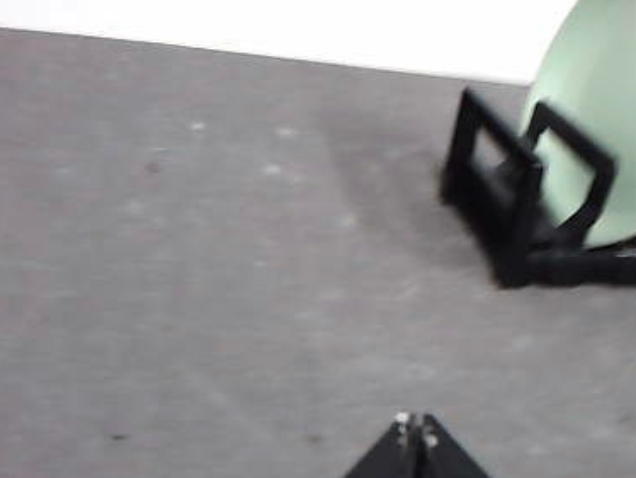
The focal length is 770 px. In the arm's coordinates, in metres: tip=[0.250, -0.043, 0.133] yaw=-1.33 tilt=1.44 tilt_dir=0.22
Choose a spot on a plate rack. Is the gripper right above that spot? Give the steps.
Plate rack: at (514, 208)
Spot straight below the gripper: below the image
Offset right in the image ~ 0.069 m
Offset up in the image ~ 0.300 m
Image right, in the arm's axes = (cos(yaw), sin(yaw)) = (cos(-1.33), sin(-1.33)) = (0.238, -0.971)
Image up, in the arm's axes = (-sin(yaw), cos(yaw)) = (0.971, 0.238)
Move = offset right * image right + offset up * image up = 0.069 * (0.238, -0.971) + 0.300 * (0.971, 0.238) = (0.308, 0.004) m
Goal = tip + move = (0.250, -0.043) + (0.308, 0.004) = (0.558, -0.039) m
Distance to move = sqrt(0.308**2 + 0.004**2) = 0.308 m
Lined up (within 0.02 m)? 0.308 >= 0.02, so no
